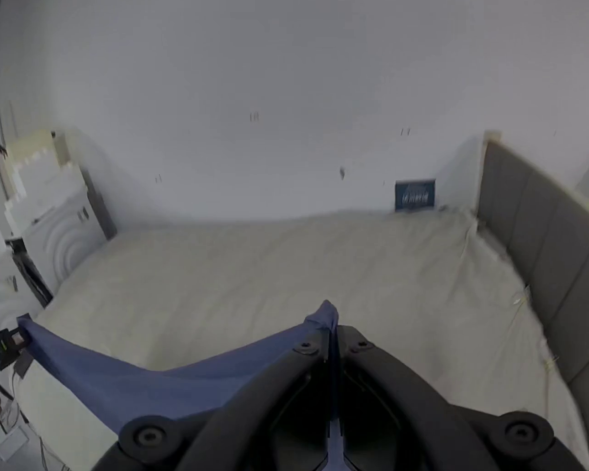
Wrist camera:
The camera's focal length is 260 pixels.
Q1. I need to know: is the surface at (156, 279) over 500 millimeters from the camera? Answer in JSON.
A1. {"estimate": true}

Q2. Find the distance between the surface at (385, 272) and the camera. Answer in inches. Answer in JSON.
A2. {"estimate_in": 28.8}

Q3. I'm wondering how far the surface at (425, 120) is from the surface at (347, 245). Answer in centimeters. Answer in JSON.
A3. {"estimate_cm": 57.2}

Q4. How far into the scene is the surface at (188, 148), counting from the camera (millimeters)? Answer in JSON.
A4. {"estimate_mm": 1143}

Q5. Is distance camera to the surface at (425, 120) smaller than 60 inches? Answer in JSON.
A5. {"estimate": true}

